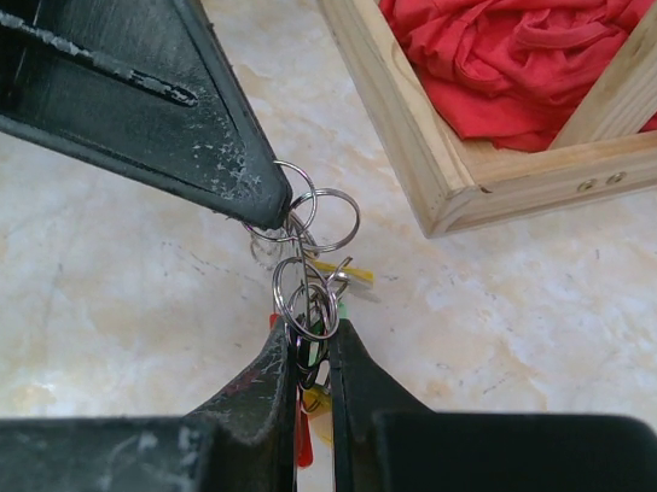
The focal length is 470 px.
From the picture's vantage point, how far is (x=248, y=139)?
120 millimetres

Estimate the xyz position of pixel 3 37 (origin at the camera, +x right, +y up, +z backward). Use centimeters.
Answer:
(-7.4, 4.7, -11.0)

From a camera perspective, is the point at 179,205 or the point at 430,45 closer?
the point at 179,205

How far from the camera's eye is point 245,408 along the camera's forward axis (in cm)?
7.8

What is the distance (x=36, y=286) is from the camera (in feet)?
0.879

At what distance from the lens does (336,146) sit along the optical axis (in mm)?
339

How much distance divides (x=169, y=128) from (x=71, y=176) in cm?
22.7

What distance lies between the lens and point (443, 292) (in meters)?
0.288

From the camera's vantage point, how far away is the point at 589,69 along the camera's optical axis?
309mm

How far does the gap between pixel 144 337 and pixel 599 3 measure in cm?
36.5

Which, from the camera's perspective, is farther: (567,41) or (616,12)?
(616,12)

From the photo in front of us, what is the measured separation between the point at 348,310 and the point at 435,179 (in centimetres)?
9.2

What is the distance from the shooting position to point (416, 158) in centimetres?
29.5

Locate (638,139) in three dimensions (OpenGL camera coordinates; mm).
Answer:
(195, 67, -295)

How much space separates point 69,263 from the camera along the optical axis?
276mm

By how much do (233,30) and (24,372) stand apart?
0.296 metres

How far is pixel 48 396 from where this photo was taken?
0.238 meters

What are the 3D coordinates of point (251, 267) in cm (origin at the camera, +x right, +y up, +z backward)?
(-4.6, -1.3, -28.5)

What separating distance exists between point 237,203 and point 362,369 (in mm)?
53

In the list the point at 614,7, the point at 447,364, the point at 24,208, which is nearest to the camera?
the point at 447,364

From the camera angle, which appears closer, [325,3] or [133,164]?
[133,164]

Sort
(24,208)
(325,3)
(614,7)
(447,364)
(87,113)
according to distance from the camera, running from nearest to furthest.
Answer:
1. (87,113)
2. (447,364)
3. (24,208)
4. (614,7)
5. (325,3)

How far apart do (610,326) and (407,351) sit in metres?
0.131
